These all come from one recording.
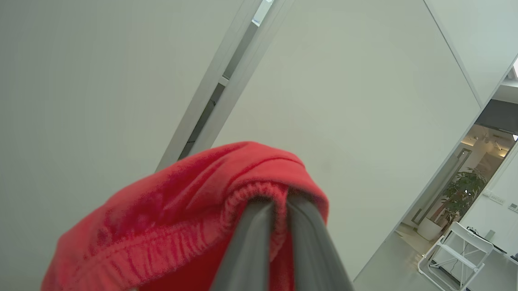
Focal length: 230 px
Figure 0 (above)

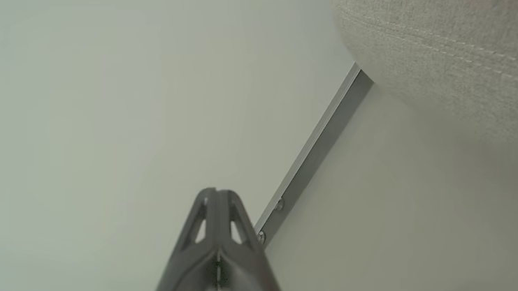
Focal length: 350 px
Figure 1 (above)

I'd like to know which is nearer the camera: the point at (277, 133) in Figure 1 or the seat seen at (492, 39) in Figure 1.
the seat seen at (492, 39) in Figure 1
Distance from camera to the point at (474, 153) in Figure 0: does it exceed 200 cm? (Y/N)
Y
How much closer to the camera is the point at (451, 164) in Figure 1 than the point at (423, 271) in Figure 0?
215.0 cm
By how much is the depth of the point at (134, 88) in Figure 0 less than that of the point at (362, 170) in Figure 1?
24.8 cm
